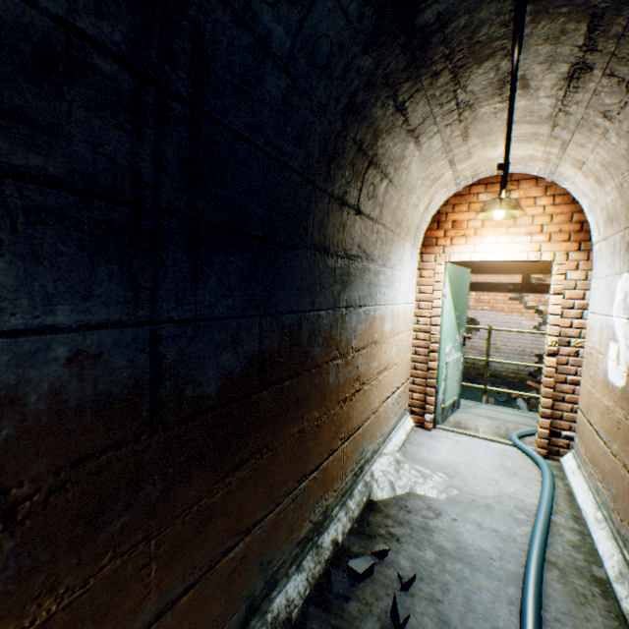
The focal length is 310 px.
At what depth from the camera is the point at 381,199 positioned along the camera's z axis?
96.8 inches

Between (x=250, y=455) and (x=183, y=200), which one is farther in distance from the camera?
(x=250, y=455)

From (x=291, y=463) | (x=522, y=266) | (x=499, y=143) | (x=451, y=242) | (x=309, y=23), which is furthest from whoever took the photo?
(x=522, y=266)

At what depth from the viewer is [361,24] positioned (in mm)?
1347

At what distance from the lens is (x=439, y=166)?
115 inches

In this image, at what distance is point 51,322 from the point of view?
715 mm

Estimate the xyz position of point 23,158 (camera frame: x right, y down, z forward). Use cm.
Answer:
(-60, -32, 65)

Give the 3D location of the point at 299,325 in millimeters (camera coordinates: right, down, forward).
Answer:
(-79, 59, 1638)

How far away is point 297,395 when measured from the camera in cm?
167

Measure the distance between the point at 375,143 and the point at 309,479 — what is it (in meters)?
2.12

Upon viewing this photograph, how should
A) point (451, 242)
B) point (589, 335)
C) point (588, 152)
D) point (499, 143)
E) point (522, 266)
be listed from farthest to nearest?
1. point (522, 266)
2. point (451, 242)
3. point (589, 335)
4. point (499, 143)
5. point (588, 152)

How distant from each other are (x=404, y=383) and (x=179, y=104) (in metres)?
3.58

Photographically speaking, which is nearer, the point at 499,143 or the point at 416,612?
the point at 416,612

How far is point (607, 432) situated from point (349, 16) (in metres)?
3.19

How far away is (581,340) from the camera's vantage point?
321cm

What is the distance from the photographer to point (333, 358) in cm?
203

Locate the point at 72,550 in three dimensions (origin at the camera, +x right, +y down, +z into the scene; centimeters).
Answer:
(-61, 59, 79)

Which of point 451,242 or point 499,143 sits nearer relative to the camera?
point 499,143

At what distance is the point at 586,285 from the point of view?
3166 mm

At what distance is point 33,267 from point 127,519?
0.73 meters

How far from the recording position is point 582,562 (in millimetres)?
2066

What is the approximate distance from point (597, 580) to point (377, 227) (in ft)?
8.91

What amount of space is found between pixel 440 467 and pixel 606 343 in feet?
5.93
